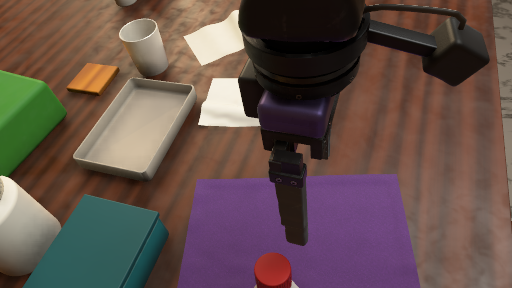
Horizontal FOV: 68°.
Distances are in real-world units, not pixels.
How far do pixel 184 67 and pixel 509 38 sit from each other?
1750 mm

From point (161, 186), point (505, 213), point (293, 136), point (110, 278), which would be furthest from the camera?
point (161, 186)

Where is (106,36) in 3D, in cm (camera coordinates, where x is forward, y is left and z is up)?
(88.7, 35.0, 25.1)

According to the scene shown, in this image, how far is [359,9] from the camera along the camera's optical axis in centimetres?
17.5

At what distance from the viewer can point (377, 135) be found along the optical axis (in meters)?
0.605

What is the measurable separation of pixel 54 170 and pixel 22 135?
0.081 metres

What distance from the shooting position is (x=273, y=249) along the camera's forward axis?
0.504 meters

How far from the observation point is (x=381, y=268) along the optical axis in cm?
47.0

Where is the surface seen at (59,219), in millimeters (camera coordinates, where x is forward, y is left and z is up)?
(582, 302, -116)

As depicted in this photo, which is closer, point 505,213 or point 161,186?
point 505,213

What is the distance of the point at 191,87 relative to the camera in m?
0.696

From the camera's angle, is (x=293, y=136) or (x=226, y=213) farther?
(x=226, y=213)

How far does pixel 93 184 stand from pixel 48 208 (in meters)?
0.075

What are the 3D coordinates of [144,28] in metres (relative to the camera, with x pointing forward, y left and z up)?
(0.758, 0.223, 0.231)

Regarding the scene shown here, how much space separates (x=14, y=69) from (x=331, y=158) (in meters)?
0.734

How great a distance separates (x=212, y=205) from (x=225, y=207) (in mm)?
20

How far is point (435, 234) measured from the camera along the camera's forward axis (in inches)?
19.38

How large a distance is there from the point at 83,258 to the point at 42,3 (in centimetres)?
85.1

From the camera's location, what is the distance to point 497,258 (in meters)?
0.464

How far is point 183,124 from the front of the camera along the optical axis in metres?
0.675

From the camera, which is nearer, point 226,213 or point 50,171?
point 226,213

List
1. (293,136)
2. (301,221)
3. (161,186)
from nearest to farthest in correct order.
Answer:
(293,136) < (301,221) < (161,186)

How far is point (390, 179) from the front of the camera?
0.546m
